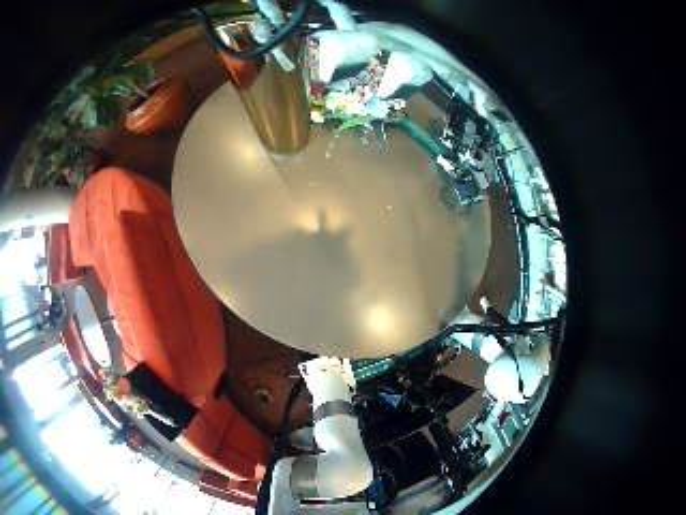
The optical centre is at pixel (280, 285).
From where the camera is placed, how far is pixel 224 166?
0.284m

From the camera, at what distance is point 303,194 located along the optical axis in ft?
0.916

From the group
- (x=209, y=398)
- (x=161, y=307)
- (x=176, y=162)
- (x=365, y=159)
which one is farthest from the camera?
(x=209, y=398)

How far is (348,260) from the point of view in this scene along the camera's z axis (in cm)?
29.0

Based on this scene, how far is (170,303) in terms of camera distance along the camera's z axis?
0.657 metres

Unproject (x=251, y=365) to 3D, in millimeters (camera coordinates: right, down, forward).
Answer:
(-224, 661, 1222)

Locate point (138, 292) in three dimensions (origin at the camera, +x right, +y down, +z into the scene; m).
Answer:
(-0.582, 0.031, 0.526)

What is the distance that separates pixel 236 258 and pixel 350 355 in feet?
1.063

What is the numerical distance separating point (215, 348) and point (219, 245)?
88.7 cm

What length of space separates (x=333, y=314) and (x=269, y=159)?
13.49 inches

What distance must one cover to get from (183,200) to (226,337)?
109.6 centimetres

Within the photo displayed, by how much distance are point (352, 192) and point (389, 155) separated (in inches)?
5.43

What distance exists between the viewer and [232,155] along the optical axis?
10.94 inches

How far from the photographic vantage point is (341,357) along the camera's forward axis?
0.328 m

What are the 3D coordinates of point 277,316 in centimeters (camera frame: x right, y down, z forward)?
(-0.3, 6.5, 32.9)

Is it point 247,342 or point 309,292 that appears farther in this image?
point 247,342

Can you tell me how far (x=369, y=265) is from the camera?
28.5 cm

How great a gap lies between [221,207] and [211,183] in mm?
65

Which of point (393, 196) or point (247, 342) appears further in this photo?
point (247, 342)

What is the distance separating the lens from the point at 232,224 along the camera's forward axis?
30.6cm

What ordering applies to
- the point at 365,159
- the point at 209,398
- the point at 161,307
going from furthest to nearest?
1. the point at 209,398
2. the point at 161,307
3. the point at 365,159

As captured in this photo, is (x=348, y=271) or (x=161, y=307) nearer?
(x=348, y=271)

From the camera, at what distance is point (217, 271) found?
0.327 metres
